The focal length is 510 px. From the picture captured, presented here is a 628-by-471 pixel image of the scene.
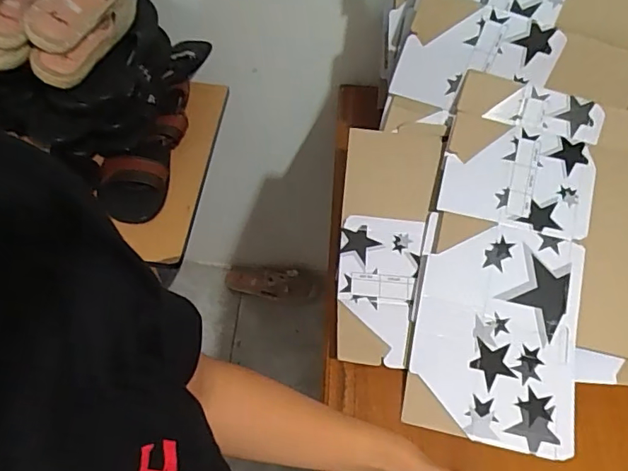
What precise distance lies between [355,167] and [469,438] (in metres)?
0.377

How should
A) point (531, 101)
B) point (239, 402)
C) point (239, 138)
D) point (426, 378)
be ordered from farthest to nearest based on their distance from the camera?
point (239, 138) > point (531, 101) > point (426, 378) > point (239, 402)

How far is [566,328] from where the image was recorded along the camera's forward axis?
2.139 ft

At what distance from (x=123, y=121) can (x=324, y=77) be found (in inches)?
15.69

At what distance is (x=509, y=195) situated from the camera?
0.693m

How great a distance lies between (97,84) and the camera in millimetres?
634

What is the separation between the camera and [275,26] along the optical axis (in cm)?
89.8

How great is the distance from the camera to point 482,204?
2.271 feet

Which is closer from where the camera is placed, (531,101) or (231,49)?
(531,101)

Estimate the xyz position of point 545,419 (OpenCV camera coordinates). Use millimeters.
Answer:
(277, 220, 610)

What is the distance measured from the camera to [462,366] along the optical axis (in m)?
0.631

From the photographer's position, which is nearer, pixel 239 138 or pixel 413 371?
pixel 413 371

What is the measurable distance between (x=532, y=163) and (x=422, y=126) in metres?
0.159

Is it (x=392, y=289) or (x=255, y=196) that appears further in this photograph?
(x=255, y=196)

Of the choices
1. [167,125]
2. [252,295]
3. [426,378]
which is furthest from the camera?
[252,295]

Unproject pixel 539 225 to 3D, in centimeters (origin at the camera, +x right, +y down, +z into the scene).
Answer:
(30.3, -1.3, 68.5)

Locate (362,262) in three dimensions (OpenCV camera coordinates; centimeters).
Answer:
(6.5, 3.6, 68.5)

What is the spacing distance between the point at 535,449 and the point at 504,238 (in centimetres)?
26.1

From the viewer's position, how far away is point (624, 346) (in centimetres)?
66.6

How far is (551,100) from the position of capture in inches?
27.72

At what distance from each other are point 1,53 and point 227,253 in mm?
952

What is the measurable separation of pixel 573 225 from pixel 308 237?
2.541 feet

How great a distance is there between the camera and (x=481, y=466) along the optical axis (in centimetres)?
58.6
